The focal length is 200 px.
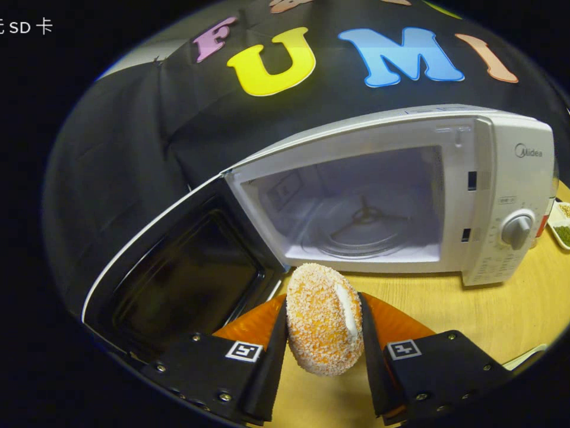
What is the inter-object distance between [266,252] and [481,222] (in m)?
0.304

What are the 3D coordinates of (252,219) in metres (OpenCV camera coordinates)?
(-0.051, 0.010, 0.295)

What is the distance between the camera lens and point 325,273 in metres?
0.127

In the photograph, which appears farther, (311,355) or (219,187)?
(219,187)

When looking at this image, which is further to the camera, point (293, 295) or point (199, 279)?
point (199, 279)

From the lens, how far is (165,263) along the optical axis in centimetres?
19.1

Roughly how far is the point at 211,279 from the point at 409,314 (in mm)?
274

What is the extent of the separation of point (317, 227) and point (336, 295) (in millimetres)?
245

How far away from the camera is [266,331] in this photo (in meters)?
0.088

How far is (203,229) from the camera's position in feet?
0.792

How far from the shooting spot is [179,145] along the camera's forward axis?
77.6cm

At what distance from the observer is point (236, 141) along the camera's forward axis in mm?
647

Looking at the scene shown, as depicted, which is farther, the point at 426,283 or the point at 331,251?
the point at 331,251

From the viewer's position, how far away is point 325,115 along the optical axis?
1.577 feet

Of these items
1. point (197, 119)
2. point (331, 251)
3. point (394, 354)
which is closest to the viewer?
point (394, 354)

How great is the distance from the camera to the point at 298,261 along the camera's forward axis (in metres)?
0.316

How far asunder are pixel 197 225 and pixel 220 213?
42mm

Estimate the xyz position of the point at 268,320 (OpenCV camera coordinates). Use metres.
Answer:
(-0.013, 0.074, 0.101)

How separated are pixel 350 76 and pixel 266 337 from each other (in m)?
0.618

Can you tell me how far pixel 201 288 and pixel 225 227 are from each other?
0.105 meters

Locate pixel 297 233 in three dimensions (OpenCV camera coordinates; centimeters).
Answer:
(2.2, 4.1, 34.6)

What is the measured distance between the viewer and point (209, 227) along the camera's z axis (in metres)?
0.250

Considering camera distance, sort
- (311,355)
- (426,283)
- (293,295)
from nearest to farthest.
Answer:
(311,355), (293,295), (426,283)
